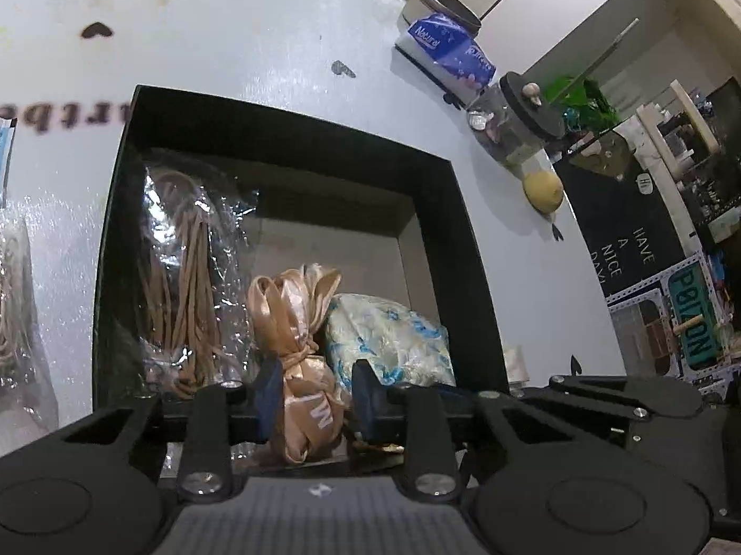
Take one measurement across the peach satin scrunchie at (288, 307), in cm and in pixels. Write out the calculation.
True size ≈ 9.2 cm
Edge pixels: (293, 269), (298, 463)
Size in the image = √((298 − 293)² + (463 − 269)²) = 194 px
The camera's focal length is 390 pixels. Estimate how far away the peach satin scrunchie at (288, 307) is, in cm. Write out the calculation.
Depth = focal length × true size ÷ size in the image = 390 × 9.2 ÷ 194 = 18.5 cm
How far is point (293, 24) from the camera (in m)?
0.35
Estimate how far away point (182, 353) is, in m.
0.16
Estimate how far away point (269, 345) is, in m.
0.17
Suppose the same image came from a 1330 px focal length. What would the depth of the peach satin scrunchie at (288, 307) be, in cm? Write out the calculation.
Depth = focal length × true size ÷ size in the image = 1330 × 9.2 ÷ 194 = 63.1 cm
